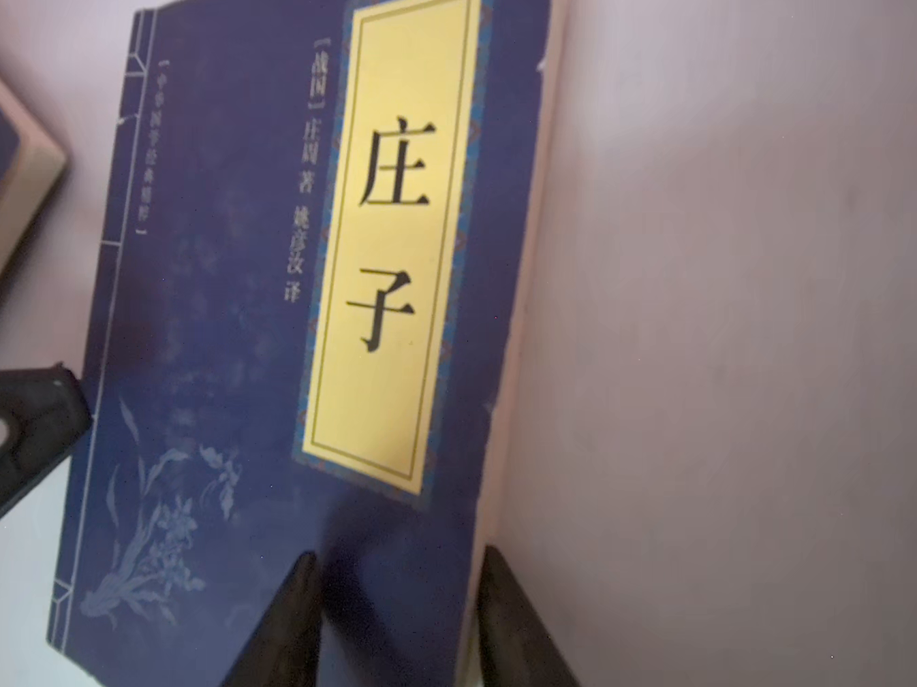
(1) Which direction should the gripper move sideways to give the navy book at x=335, y=107 a wide berth?
Solution: Right
(2) Given the fingertips' 7 cm straight-line range, does the yellow title label at x=412, y=58 lie in range?
Solution: No
(3) Considering only up and down in the image, which one takes the gripper toward the navy book at x=335, y=107?
Solution: Up
(4) If the gripper were moved 3 cm forward, would its fingertips stop short of the navy book at x=335, y=107?
Solution: Yes
